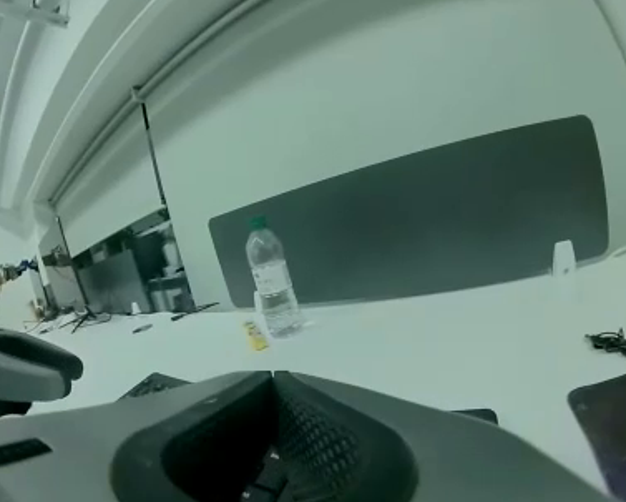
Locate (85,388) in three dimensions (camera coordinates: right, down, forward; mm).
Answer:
(-428, 272, 332)

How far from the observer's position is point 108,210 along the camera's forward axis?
121.9 centimetres

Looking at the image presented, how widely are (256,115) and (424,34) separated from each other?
0.567 m

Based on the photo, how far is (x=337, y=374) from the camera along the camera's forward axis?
29.6cm

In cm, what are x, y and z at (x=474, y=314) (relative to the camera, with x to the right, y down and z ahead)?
(23.6, 9.2, 33.7)

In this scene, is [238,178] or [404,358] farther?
[238,178]

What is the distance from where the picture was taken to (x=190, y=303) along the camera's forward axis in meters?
1.068

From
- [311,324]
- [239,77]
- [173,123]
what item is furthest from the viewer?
[173,123]

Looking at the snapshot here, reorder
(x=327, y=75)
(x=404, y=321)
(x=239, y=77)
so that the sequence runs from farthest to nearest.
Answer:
(x=239, y=77)
(x=327, y=75)
(x=404, y=321)

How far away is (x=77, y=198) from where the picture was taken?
138.8 centimetres

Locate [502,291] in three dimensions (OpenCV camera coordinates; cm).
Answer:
(31.1, 6.6, 36.7)

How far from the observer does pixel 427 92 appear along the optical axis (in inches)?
22.95

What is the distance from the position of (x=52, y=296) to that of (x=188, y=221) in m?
1.282

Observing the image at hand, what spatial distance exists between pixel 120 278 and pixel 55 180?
154.5 centimetres

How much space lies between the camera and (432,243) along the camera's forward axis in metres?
0.420

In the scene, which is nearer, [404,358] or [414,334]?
[404,358]

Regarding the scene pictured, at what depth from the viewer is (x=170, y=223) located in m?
1.024

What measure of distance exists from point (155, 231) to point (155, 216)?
0.076m

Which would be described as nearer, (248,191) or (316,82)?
(316,82)

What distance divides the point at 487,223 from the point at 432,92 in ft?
1.379

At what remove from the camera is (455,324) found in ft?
1.081

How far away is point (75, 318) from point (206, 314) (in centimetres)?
100.7

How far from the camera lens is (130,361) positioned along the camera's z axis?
43.4 centimetres
